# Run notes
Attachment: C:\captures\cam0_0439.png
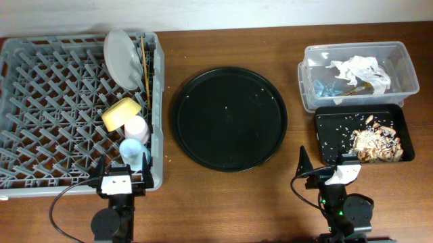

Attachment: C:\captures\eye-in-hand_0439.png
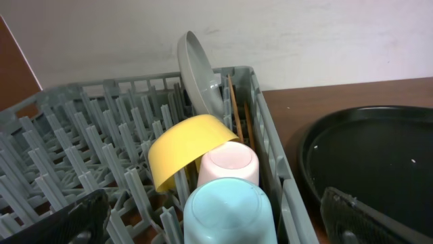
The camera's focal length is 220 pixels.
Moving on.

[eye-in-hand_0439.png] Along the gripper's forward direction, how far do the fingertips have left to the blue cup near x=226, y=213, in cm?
2.0 centimeters
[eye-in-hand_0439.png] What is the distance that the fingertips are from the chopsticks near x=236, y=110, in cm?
36.3 centimeters
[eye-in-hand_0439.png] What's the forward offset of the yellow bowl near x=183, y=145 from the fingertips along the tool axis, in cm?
12.0 centimeters
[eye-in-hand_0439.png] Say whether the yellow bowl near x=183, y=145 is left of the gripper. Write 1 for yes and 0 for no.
1
